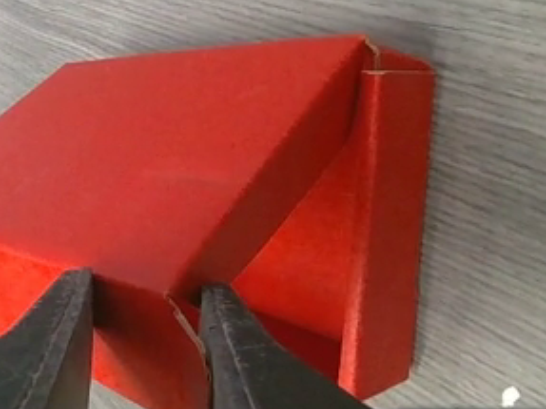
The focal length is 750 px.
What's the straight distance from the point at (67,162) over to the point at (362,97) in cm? 7.4
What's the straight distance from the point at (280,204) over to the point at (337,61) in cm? 3.8
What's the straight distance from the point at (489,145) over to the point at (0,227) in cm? 11.5
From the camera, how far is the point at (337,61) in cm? 17.4
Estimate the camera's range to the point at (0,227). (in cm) 16.9
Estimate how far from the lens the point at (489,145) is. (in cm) 18.0
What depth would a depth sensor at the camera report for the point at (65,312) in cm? 11.8
